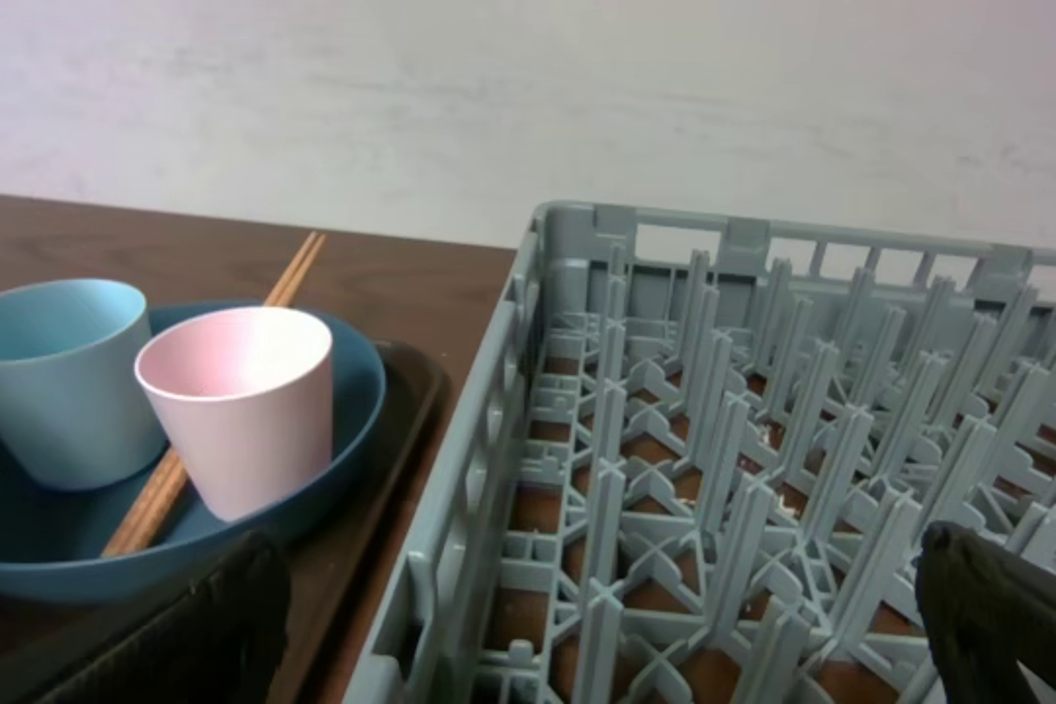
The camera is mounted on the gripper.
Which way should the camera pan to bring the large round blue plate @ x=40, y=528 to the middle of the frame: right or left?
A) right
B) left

B

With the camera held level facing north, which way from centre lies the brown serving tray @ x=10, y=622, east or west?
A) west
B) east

A

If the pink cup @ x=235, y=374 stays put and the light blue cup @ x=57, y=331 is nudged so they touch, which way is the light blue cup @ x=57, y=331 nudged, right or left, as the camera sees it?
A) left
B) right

B

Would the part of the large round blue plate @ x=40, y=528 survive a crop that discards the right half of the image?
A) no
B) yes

B

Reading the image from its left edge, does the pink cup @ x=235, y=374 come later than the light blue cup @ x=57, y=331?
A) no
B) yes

B

